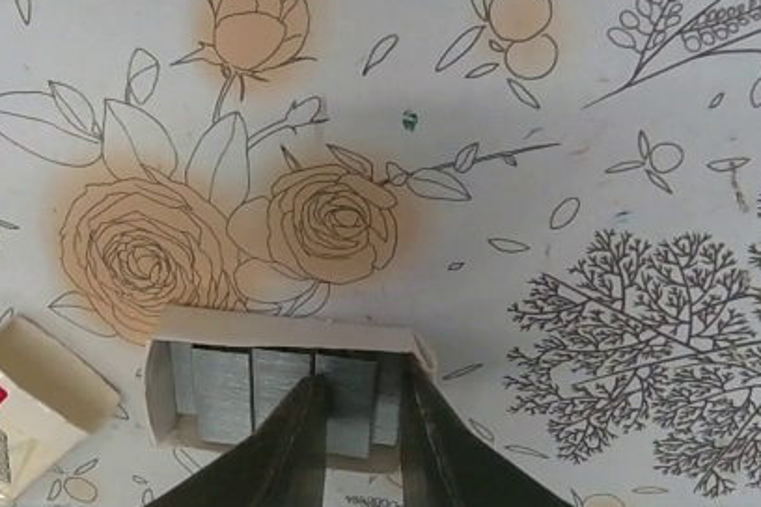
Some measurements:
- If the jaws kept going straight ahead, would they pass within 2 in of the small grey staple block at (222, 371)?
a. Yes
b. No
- a
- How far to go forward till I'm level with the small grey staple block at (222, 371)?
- 0.4 in
